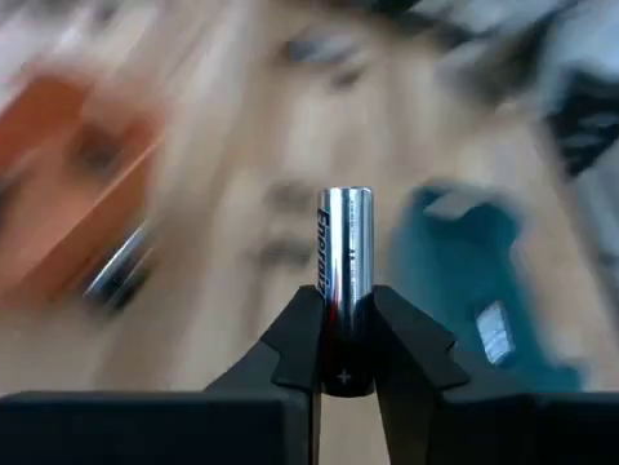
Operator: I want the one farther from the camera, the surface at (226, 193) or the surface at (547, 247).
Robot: The surface at (547, 247) is the farther one.
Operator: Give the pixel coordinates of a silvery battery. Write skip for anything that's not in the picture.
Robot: (347, 277)
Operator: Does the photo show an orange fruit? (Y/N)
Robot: N
